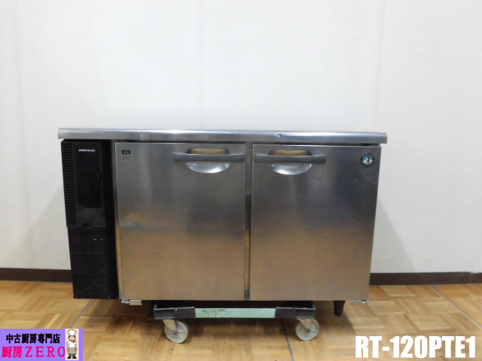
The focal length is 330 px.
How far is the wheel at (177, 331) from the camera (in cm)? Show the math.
Edge pixels: (164, 331), (189, 331)
True size ≈ 9.9 cm
Size in pixels = 189 − 164 = 25 px
Depth = focal length × true size / size in pixels = 330 × 9.9 / 25 = 130.7 cm
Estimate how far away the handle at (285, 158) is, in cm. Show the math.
Edge pixels: (254, 158), (326, 160)
True size ≈ 26.3 cm
Size in pixels = √((326 − 254)² + (160 − 158)²) = 72 px
Depth = focal length × true size / size in pixels = 330 × 26.3 / 72 = 120.5 cm
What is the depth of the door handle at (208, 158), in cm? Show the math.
Edge pixels: (172, 157), (244, 158)
True size ≈ 26.3 cm
Size in pixels = √((244 − 172)² + (158 − 157)²) = 72 px
Depth = focal length × true size / size in pixels = 330 × 26.3 / 72 = 120.5 cm
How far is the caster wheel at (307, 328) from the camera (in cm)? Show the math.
Edge pixels: (294, 329), (319, 329)
True size ≈ 9.7 cm
Size in pixels = 319 − 294 = 25 px
Depth = focal length × true size / size in pixels = 330 × 9.7 / 25 = 128.0 cm
